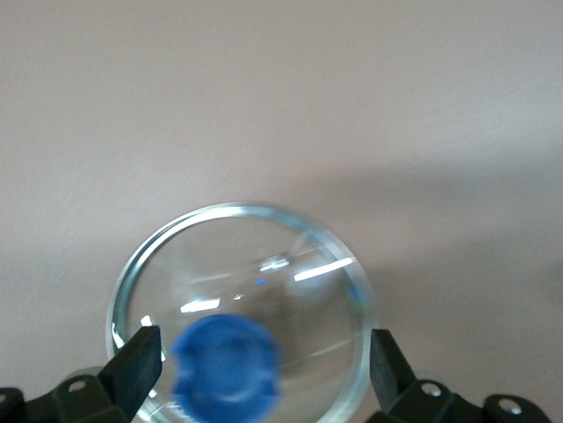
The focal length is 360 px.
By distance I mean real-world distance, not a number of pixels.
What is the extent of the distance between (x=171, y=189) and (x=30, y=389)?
16.7 cm

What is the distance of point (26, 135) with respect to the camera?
0.766 ft

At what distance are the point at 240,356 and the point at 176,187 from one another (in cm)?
11.3

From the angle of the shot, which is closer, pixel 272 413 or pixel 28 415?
pixel 28 415

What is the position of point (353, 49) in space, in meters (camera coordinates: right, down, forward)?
(0.045, -0.102, 0.222)

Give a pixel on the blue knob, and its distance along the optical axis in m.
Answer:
(225,368), 0.178 m

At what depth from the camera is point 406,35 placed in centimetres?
22.0

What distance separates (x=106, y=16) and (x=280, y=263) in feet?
0.632

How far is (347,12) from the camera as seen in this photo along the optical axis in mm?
221

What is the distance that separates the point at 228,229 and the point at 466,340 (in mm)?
171

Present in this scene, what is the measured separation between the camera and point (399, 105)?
22.2 centimetres

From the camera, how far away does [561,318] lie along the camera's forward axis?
0.734ft

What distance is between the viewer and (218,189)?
23.0 centimetres

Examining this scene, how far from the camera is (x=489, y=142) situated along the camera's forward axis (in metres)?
0.221

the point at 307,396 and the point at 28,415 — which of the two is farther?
the point at 307,396

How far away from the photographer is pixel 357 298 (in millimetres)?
229

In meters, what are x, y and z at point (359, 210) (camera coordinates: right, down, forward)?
(0.050, -0.001, 0.226)
